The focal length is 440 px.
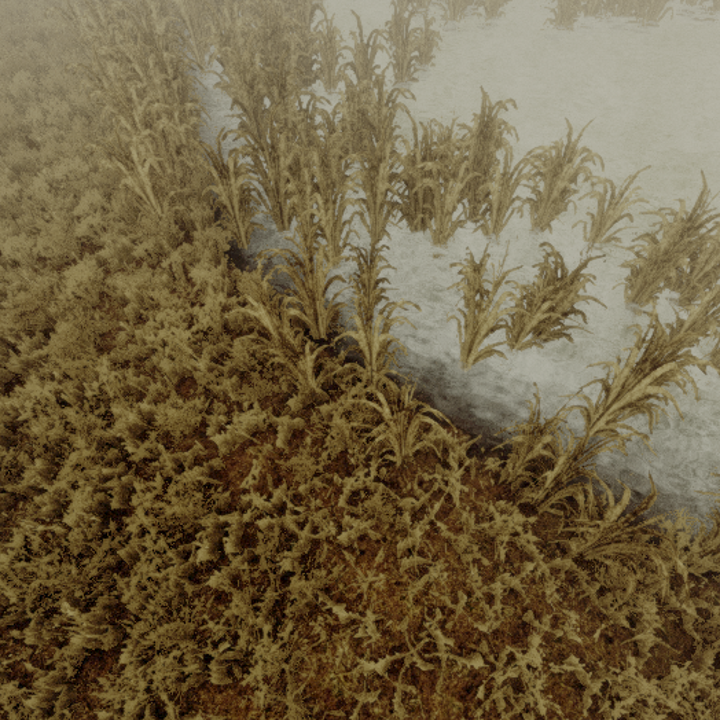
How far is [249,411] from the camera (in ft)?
17.6

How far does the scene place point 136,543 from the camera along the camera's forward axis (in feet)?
15.0

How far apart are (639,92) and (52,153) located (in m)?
12.3

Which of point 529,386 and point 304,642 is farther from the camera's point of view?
point 529,386

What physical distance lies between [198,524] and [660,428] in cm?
554

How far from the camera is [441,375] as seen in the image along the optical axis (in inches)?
228

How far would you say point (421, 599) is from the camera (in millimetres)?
4323

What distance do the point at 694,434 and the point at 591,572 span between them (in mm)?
2333

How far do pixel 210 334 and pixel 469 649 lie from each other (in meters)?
5.01

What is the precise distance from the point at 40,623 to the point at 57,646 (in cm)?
29

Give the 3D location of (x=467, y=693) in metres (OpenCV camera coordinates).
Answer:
(0.99, 3.04, 3.88)

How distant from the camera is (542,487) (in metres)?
4.08

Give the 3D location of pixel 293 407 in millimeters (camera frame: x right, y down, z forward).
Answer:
(-794, 583, 5380)

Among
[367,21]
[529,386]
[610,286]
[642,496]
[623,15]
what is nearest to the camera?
[642,496]

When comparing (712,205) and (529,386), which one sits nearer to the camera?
(529,386)

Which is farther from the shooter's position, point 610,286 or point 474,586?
point 610,286

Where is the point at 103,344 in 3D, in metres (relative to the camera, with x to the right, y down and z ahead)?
(-3.62, -0.21, 6.47)

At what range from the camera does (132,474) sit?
5.35 metres

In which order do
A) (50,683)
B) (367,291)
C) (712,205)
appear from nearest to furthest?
(50,683)
(367,291)
(712,205)

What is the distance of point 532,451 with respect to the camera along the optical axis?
4.21 m

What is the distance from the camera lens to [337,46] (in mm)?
9017

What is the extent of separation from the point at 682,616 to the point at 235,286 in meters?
6.78

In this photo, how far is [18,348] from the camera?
20.3ft
